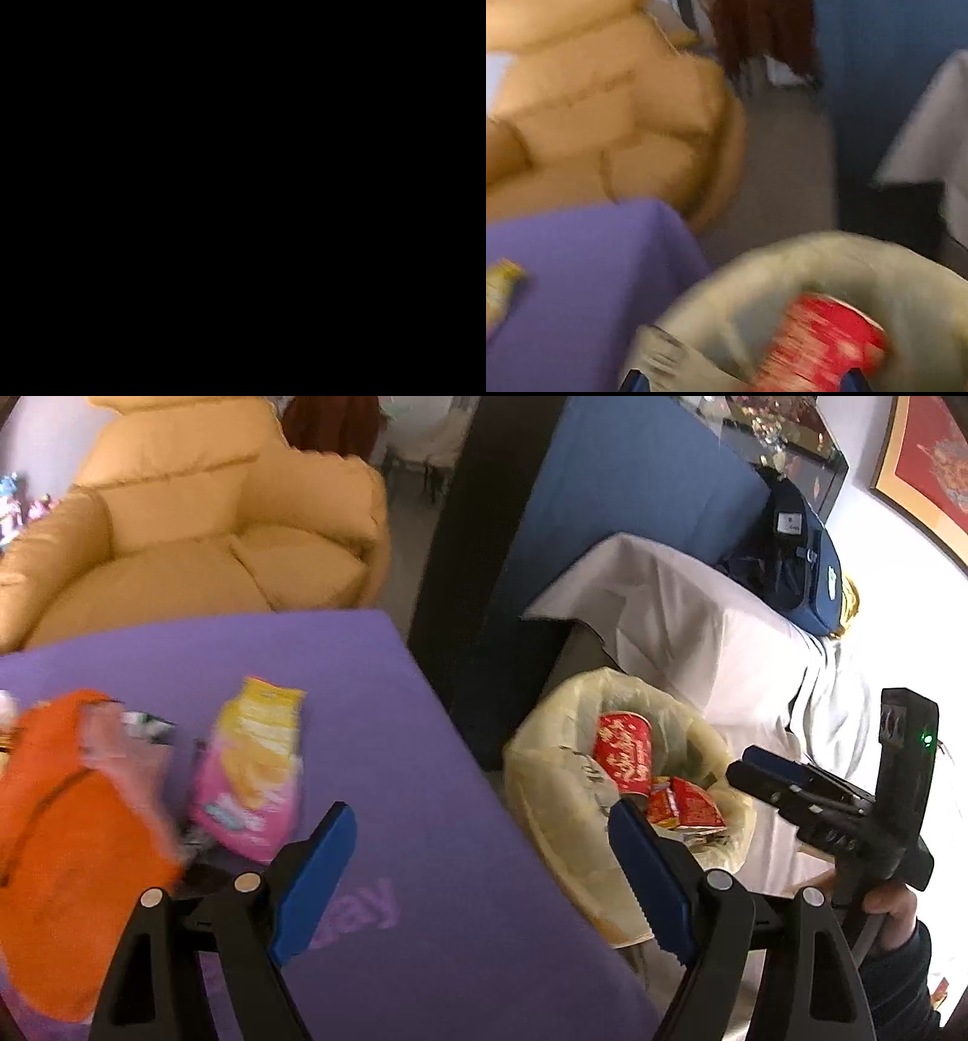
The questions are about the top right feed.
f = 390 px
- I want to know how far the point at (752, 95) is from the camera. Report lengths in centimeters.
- 289.7 centimetres
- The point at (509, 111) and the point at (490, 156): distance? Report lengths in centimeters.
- 26.1 centimetres
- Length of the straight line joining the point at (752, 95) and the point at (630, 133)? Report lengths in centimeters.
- 205.8 centimetres
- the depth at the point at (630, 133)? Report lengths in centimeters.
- 97.8 centimetres
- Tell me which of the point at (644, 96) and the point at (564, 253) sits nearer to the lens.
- the point at (564, 253)
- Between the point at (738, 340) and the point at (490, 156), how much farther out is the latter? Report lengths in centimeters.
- 56.7 centimetres
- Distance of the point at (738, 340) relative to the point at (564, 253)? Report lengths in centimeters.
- 23.4 centimetres
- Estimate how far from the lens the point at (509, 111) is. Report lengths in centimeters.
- 101.4 centimetres
